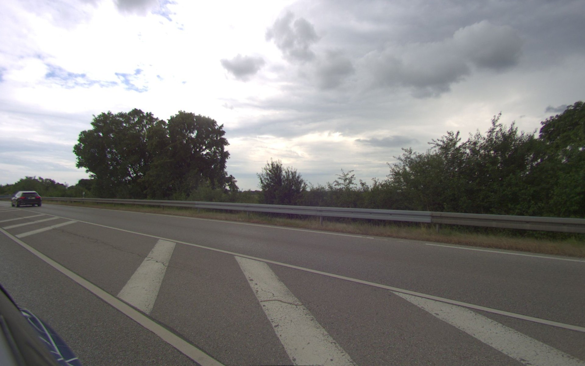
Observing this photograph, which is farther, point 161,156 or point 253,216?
point 161,156

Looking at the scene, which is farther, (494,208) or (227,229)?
(227,229)

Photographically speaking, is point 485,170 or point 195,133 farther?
point 195,133

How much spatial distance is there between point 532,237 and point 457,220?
7.43ft

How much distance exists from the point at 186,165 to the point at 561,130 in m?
31.4

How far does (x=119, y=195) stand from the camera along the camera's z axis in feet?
93.7

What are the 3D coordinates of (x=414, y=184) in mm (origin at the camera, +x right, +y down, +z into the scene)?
(4579, 96, 10996)

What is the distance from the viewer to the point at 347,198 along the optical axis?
12.3 meters

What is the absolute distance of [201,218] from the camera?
48.4 feet

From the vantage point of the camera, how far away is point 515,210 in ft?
28.3

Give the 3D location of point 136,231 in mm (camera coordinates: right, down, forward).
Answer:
(-5425, 1701, 10872)

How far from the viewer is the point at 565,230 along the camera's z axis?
6682mm

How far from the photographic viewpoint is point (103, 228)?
11.8 metres

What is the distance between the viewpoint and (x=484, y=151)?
9385 millimetres

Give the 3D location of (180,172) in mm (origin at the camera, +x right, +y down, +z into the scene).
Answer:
(-9867, -886, 27969)

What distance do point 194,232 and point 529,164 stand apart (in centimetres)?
1049

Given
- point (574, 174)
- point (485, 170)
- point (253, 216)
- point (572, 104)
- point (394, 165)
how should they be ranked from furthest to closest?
1. point (572, 104)
2. point (253, 216)
3. point (394, 165)
4. point (485, 170)
5. point (574, 174)

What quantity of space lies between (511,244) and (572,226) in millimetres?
1243

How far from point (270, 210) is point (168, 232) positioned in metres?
4.06

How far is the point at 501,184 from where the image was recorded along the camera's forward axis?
9047mm

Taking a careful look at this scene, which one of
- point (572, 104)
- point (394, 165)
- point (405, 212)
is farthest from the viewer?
point (572, 104)

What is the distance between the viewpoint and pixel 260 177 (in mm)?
15328

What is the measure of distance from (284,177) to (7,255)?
10.4m
